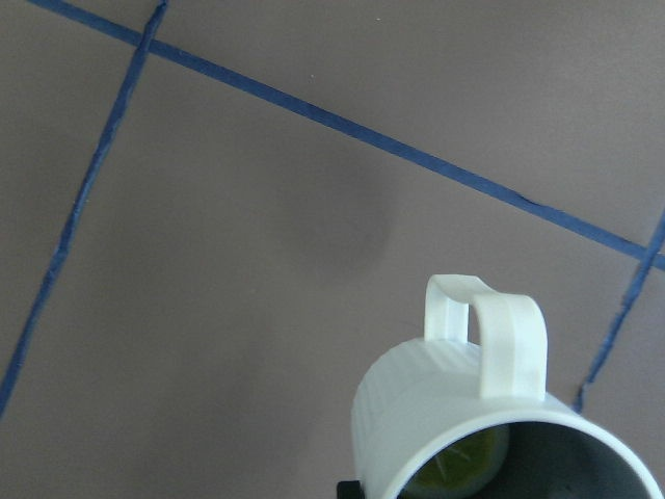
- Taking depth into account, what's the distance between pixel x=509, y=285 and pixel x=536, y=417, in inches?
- 9.3 in
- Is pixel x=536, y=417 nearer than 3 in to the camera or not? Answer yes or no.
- no
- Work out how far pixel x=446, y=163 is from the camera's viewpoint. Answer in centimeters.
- 35.0 cm
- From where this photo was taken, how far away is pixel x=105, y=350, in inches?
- 13.9 in
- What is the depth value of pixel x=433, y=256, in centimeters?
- 35.4 cm
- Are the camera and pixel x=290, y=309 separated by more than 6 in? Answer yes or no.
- yes
